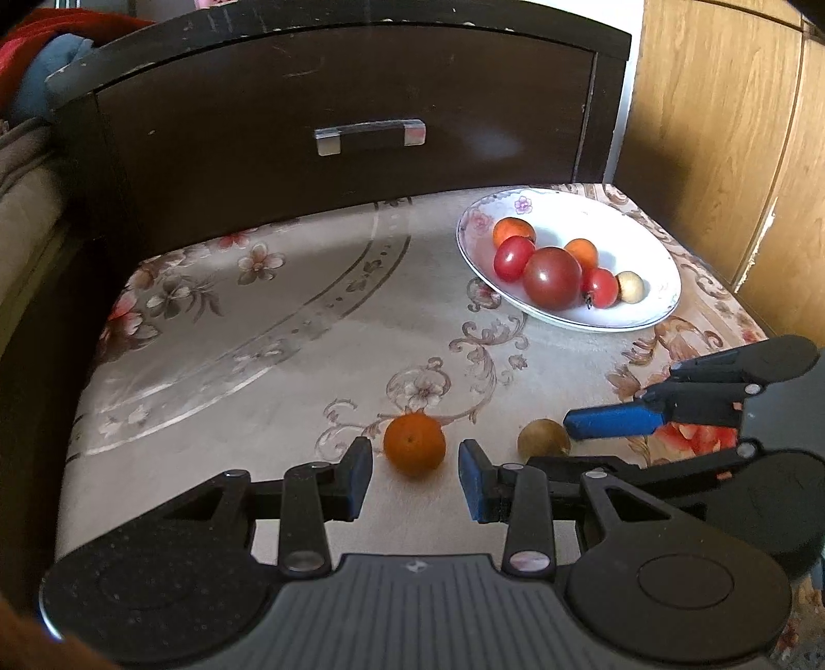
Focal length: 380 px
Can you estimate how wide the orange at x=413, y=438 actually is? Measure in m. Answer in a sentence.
The real width of the orange at x=413, y=438 is roughly 0.030 m.
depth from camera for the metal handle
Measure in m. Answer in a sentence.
The camera sees the metal handle at a depth of 0.265 m.
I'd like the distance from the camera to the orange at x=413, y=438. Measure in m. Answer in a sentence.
The orange at x=413, y=438 has a depth from the camera of 0.180 m.
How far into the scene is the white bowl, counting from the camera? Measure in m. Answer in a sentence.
The photo places the white bowl at a depth of 0.325 m.
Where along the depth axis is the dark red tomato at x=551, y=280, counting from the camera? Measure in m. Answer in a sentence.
The camera sees the dark red tomato at x=551, y=280 at a depth of 0.237 m.
